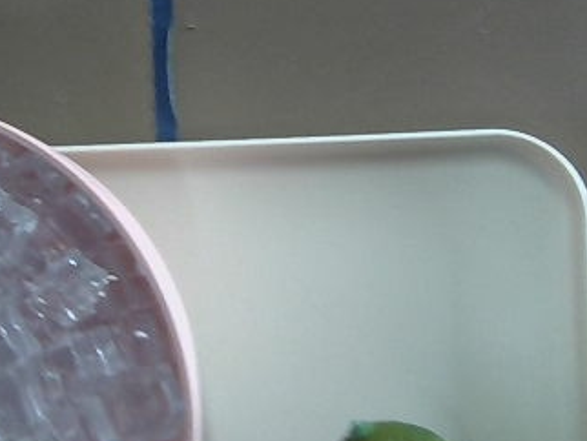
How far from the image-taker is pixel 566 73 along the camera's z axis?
334mm

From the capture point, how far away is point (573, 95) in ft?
1.099

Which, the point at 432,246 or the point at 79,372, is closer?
the point at 79,372

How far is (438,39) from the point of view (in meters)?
0.338

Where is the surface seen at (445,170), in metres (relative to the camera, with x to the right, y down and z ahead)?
(0.060, -0.020, 0.338)

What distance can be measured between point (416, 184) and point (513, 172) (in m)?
0.037

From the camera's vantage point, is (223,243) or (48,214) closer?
(48,214)

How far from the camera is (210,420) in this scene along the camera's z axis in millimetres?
359

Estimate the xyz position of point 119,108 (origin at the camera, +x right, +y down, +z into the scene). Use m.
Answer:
(-0.074, -0.048, 0.355)

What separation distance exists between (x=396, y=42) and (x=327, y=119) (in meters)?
0.042

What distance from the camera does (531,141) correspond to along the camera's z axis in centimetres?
32.9

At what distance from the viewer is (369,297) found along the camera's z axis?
0.347m

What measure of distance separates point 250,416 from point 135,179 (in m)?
0.109

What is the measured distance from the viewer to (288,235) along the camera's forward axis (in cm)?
34.8

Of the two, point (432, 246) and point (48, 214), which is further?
point (432, 246)

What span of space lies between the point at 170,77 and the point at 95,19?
0.137ft

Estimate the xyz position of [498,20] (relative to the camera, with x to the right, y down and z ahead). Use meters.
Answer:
(0.082, -0.080, 0.335)

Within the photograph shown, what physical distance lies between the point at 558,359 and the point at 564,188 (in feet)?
0.219

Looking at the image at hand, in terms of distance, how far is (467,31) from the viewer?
33.7 cm

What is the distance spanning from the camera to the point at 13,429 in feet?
1.015
